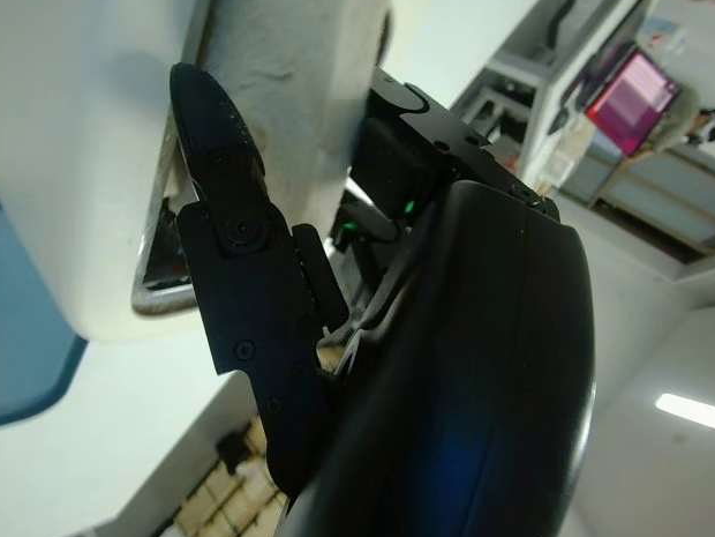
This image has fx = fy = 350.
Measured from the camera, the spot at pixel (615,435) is 3.69m away.
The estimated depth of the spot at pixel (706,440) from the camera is 2.90m.
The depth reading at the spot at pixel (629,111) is 1.30m.
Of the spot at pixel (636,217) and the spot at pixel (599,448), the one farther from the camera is the spot at pixel (636,217).
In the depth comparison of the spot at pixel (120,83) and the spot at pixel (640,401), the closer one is the spot at pixel (120,83).
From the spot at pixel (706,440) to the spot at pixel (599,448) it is 1.00m.
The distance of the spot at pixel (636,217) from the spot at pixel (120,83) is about 5.70m.
